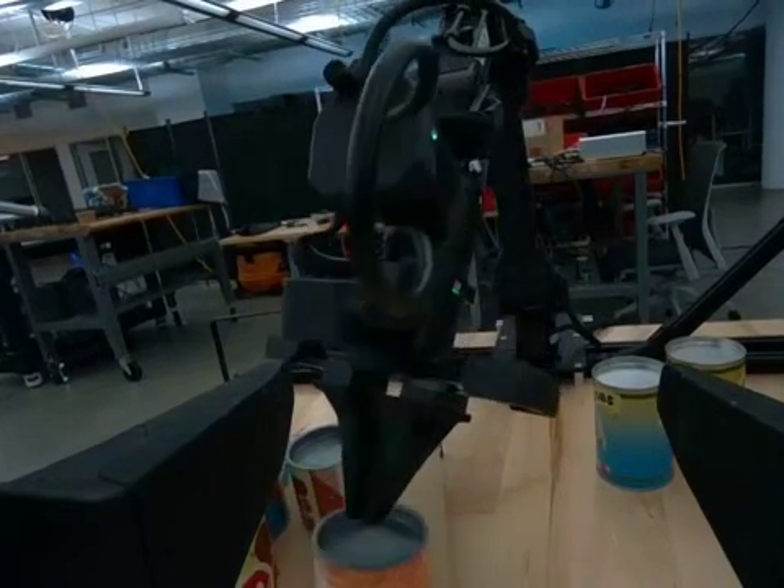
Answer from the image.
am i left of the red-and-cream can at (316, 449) no
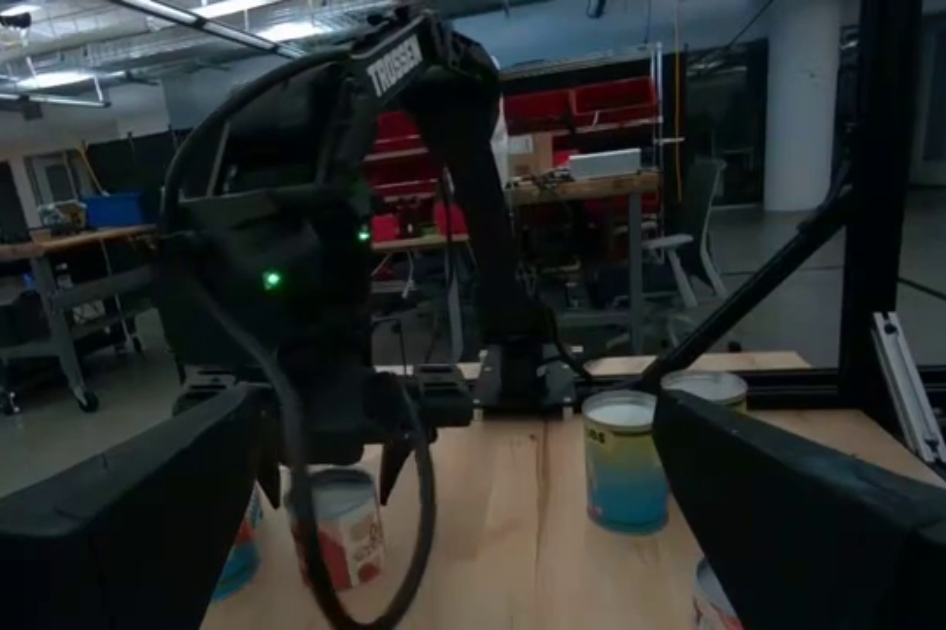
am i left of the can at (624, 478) yes
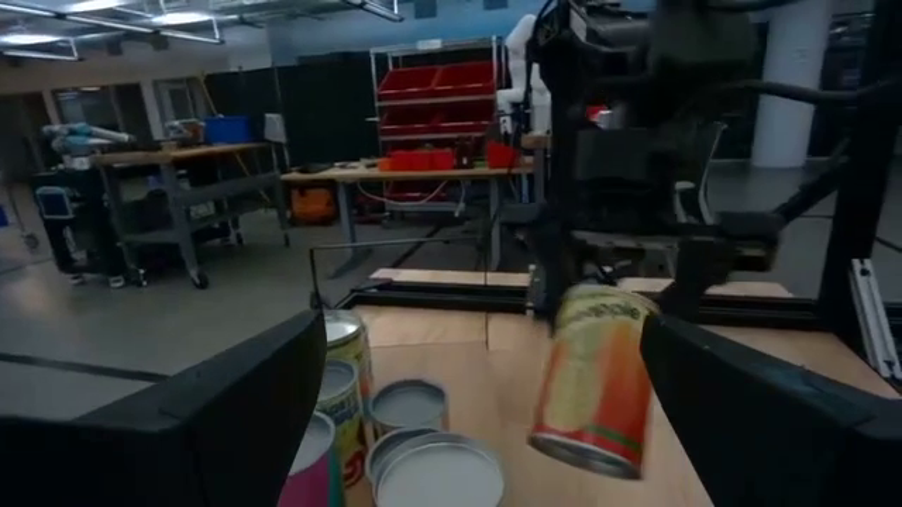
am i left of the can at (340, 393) no
